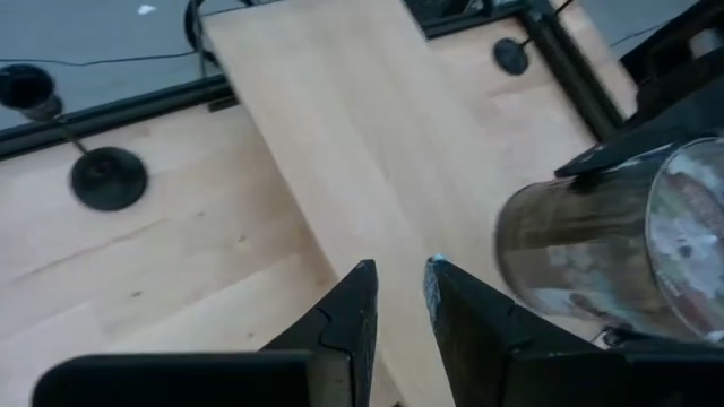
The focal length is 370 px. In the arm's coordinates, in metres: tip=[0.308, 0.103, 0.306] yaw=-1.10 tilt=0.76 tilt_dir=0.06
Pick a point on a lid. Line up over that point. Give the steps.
Lid: at (684, 219)
Where the gripper would land: (270, 315)
Error right in the picture: about 0.117 m
Error up in the picture: about 0.023 m
Picture right, in the arm's axes = (cos(yaw), sin(yaw)) = (cos(-1.10), sin(-1.10)) = (0.454, -0.891)
Picture up, in the arm's axes = (-sin(yaw), cos(yaw)) = (0.891, 0.454)
Move = error right * picture right + error up * picture up = 0.117 * (0.454, -0.891) + 0.023 * (0.891, 0.454) = (0.074, -0.094) m
Goal = tip + move = (0.308, 0.103) + (0.074, -0.094) = (0.382, 0.009) m
Length of the move = sqrt(0.074^2 + (-0.094)^2) = 0.120 m
Already lined up (within 0.02 m)? 0.120 >= 0.02, so no
